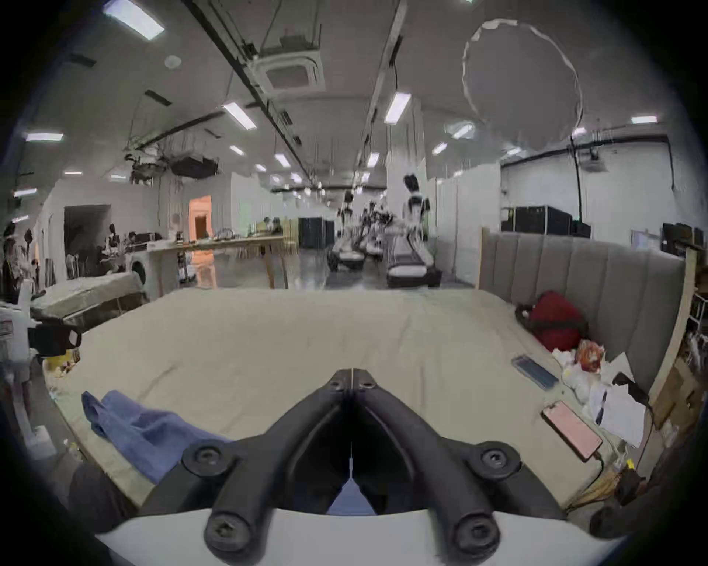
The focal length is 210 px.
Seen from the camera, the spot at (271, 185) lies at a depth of 727.9 centimetres.
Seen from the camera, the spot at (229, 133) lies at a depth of 560.0 centimetres.
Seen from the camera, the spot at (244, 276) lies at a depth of 396.0 centimetres.
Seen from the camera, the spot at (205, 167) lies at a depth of 498.1 centimetres.
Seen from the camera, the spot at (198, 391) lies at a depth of 32.7 centimetres.
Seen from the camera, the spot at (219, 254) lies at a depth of 629.4 centimetres.
